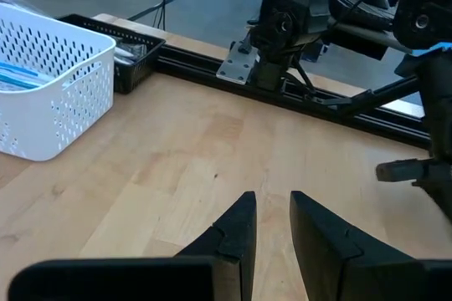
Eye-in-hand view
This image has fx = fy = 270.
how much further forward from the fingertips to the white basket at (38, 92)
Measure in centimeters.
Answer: About 11.9 centimeters
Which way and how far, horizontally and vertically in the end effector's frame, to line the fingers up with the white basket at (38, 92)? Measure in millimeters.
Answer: 175 millimeters left; 28 millimeters up
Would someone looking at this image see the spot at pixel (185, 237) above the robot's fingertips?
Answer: No
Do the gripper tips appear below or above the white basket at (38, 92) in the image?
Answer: Below
